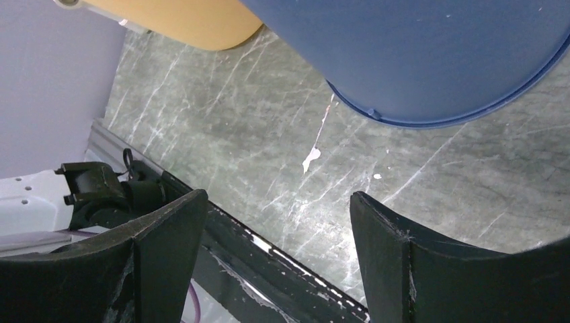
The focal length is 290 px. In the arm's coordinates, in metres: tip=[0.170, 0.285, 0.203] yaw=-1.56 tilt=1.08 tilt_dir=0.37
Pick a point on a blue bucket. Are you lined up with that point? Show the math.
Blue bucket: at (426, 62)
Spot straight below the gripper: (386, 193)
Error right in the image ~ 0.061 m
Error up in the image ~ 0.084 m
Image right, in the arm's axes = (cos(yaw), sin(yaw)) = (cos(-1.56), sin(-1.56)) = (0.011, -1.000)
Image up, in the arm's axes = (-sin(yaw), cos(yaw)) = (1.000, 0.011)
Move = error right * image right + error up * image up = 0.061 * (0.011, -1.000) + 0.084 * (1.000, 0.011) = (0.085, -0.060) m
Goal = tip + move = (0.170, 0.285) + (0.085, -0.060) = (0.255, 0.225) m
Length of the move = sqrt(0.085**2 + (-0.060)**2) = 0.104 m
Lined up (within 0.02 m)? 0.104 >= 0.02, so no
